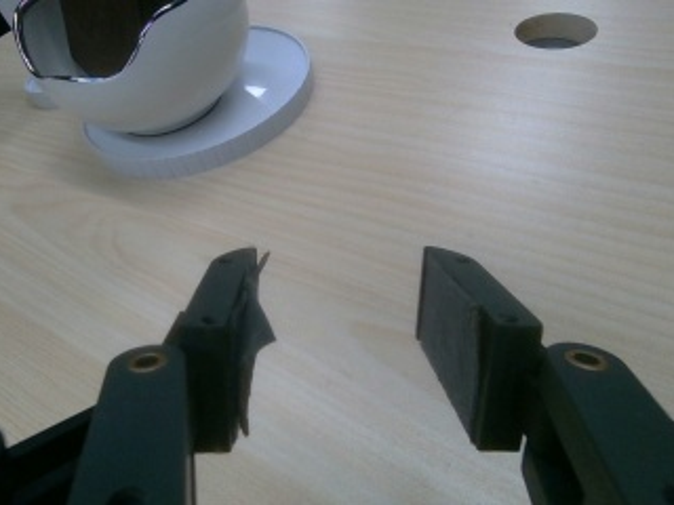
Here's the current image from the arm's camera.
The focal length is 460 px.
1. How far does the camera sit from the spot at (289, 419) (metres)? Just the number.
0.168
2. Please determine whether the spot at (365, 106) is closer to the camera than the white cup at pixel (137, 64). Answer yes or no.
No
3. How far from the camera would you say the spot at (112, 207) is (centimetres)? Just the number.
26.2
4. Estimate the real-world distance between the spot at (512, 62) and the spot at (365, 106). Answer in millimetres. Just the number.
94
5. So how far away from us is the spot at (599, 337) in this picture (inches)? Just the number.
6.7
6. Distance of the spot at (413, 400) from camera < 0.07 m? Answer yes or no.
No
